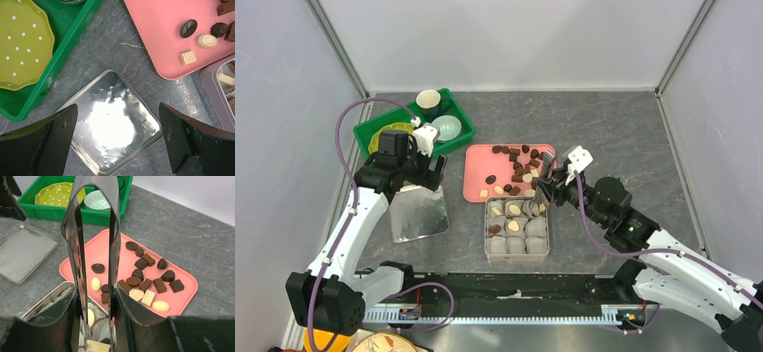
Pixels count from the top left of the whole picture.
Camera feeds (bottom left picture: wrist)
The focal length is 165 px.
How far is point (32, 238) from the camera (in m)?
0.530
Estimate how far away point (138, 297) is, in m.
0.373
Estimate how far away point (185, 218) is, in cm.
54.6
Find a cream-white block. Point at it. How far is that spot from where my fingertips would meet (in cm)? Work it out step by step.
Where the fingertips would meet: at (97, 286), depth ≈ 14.9 cm
Cream-white block: at (99, 347), depth ≈ 24.7 cm
Ahead = object depth − fingertip depth = 24.7 − 14.9 = 9.8 cm
Right of the fingertips ≈ 0.1 cm
Down from the fingertips ≈ 10.7 cm
Distance = √(ahead² + right² + down²) = √(9.8² + 0.1² + 10.7²) = 14.5 cm
